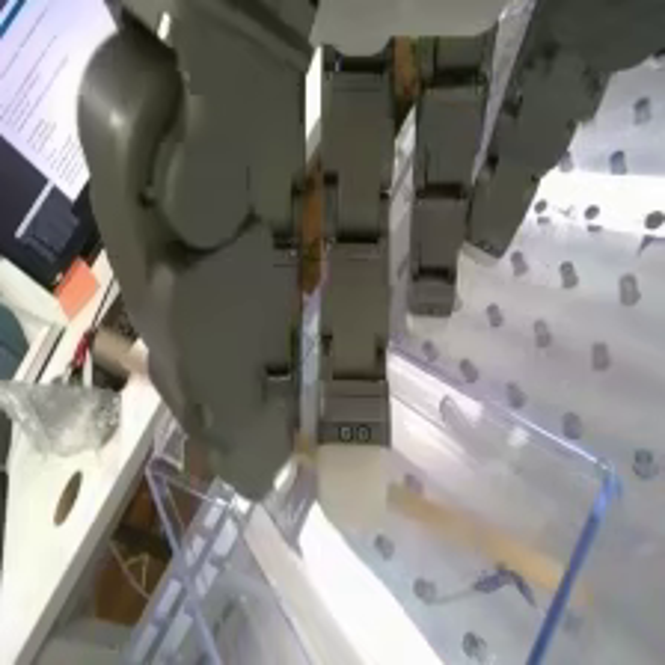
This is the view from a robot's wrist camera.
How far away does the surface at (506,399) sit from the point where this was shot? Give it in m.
0.181 metres.

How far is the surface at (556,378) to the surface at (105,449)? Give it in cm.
57.3 centimetres.

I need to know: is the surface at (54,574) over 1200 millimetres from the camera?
No.

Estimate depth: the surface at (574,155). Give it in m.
0.208 metres.

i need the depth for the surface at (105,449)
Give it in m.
0.555 metres.

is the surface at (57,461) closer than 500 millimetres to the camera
No.

